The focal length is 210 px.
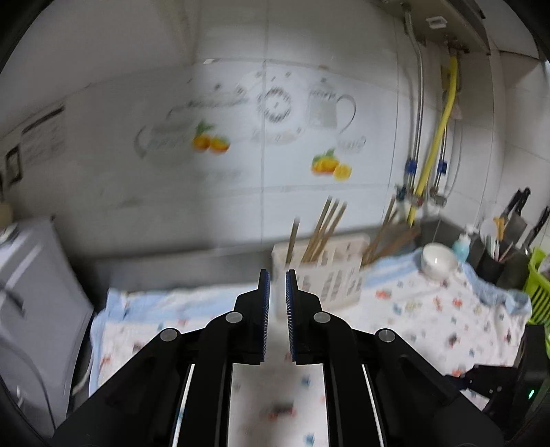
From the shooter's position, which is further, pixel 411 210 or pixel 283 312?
pixel 411 210

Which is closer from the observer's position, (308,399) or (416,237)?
(308,399)

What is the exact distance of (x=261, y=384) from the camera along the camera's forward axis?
26.2 centimetres

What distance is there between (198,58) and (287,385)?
0.56 meters

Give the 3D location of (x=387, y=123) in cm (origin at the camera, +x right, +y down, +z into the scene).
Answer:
(26.1, -23.5, 41.4)

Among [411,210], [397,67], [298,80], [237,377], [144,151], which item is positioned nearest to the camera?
[237,377]

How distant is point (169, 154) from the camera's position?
32.4 centimetres

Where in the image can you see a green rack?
[538,289]

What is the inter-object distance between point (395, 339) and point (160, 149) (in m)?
0.39

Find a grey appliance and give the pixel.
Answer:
[31,292]

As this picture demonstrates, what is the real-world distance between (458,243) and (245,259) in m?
0.64

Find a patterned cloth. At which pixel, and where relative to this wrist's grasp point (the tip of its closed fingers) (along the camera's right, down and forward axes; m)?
[413,309], offset (0.316, 0.168, 0.257)

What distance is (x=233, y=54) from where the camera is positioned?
0.28m

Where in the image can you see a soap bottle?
(462, 242)

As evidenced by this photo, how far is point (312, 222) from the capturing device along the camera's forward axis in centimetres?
47.0

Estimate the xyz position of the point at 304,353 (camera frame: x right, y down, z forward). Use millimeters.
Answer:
(9, 46, 63)

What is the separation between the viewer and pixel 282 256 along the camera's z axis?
1.186 ft

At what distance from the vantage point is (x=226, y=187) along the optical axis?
38.3 cm

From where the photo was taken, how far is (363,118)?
394mm

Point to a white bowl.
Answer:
(438, 263)

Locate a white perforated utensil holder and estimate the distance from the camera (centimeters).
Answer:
[323, 272], 34.0 centimeters

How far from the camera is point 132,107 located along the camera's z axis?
263mm

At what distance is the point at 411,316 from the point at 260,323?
46.0 centimetres
